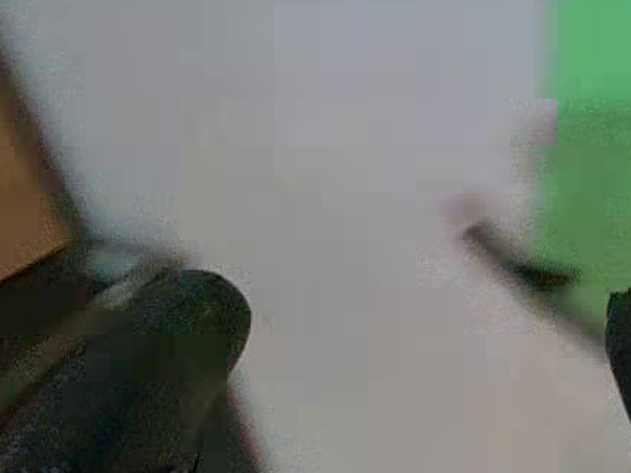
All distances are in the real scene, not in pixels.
**Question:** From the spot at x=568, y=296, how far is the spot at x=599, y=195?
**Answer:** 8.5 centimeters

**Question:** Tell me how far it is between the spot at x=608, y=125 and the spot at x=422, y=221.
**Answer:** 15.6 centimeters

**Question:** Estimate the true distance between the spot at x=501, y=301 and the spot at x=518, y=235.
**Answer:** 6.3 centimeters

**Question:** Is the spot at x=608, y=125 more in the foreground than the spot at x=422, y=221? Reply YES or NO.
**Answer:** YES

**Question:** What is the distance between the camera and the spot at x=501, y=301?
**Answer:** 45.7 centimeters

**Question:** The spot at x=518, y=235 vs the spot at x=289, y=463: is the first one farther from the camera? Reply YES or NO.
**Answer:** NO

**Question:** What's the depth to the spot at x=599, y=195?
**Answer:** 37.5 centimeters

